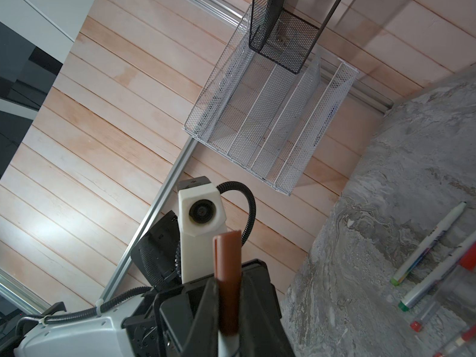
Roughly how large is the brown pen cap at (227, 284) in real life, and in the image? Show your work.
Physical size: about 4.0 cm
Opposite edges: (227, 232), (227, 335)
Size in pixels = 335 - 232 = 103 px
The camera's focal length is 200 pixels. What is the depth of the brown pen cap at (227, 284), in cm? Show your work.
Depth = focal length * physical size / size in pixels = 200 * 4.0 / 103 = 7.8 cm
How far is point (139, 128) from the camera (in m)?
0.645
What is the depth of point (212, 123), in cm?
55.6
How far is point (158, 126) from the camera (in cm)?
64.1
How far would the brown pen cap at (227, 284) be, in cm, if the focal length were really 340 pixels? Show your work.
Depth = focal length * physical size / size in pixels = 340 * 4.0 / 103 = 13.2 cm
